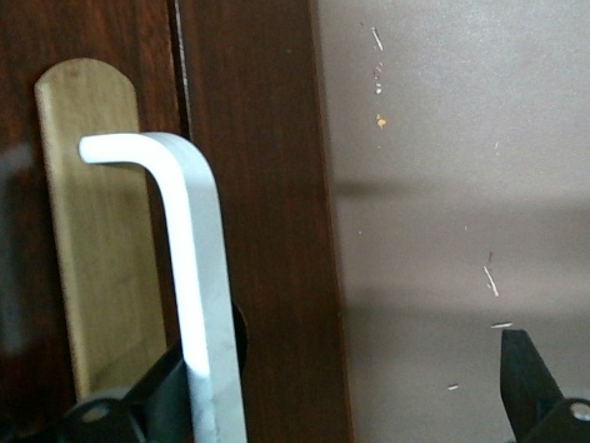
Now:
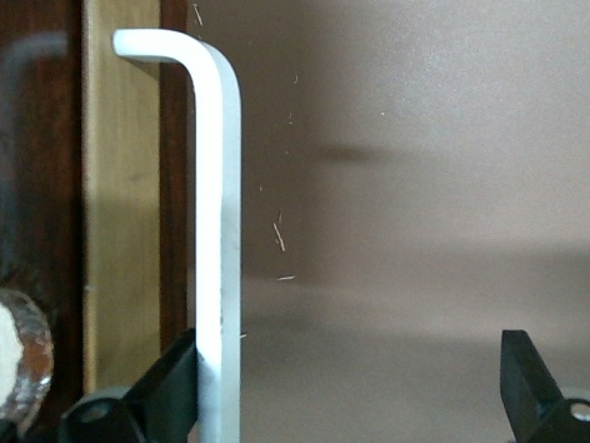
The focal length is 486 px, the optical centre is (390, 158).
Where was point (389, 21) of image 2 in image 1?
out of view
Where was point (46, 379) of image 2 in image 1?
out of view
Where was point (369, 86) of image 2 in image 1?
out of view
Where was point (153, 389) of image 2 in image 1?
on the gripper
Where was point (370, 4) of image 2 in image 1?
out of view
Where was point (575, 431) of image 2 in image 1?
on the gripper
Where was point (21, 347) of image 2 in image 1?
out of view
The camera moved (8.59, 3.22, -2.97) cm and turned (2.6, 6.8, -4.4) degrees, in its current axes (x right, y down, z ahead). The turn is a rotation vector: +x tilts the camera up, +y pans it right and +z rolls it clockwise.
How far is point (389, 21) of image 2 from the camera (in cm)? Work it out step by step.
Same point in image 1: out of view, so can't triangulate
Estimated depth ≈ 26.8 cm
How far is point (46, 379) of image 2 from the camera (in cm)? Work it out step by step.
Same point in image 1: out of view, so can't triangulate
Estimated depth ≈ 12.1 cm
